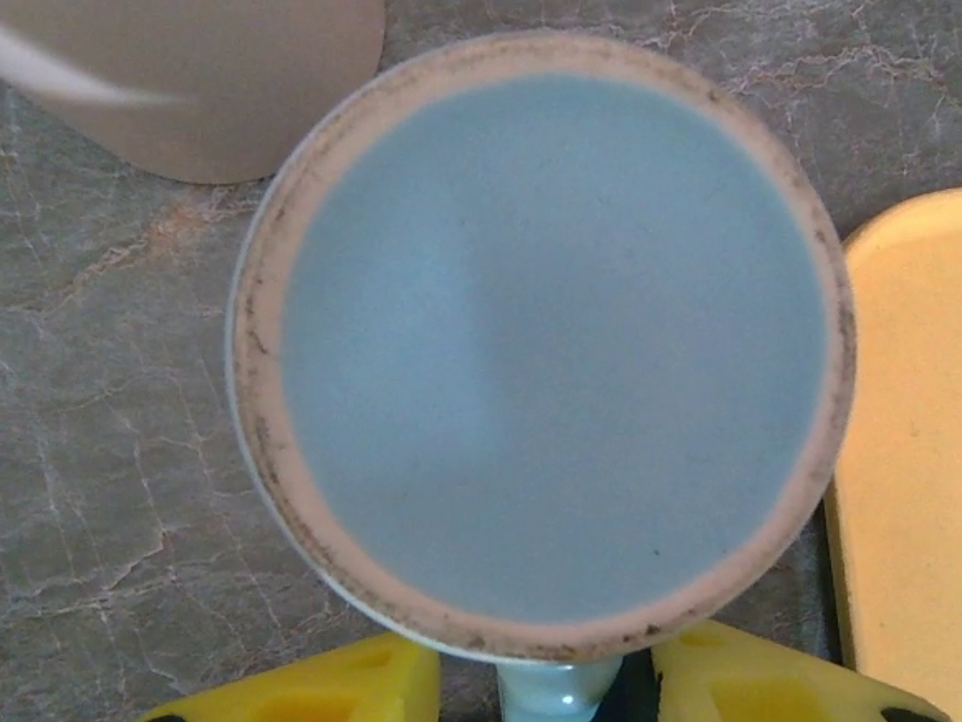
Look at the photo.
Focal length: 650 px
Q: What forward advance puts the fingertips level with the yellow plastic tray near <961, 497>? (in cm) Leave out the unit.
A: 7.6
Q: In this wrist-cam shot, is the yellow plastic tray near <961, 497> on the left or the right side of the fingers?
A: right
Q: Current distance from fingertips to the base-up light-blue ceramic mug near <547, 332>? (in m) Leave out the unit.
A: 0.053
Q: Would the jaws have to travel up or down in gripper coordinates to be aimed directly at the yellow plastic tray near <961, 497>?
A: down
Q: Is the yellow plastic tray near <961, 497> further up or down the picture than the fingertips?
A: up
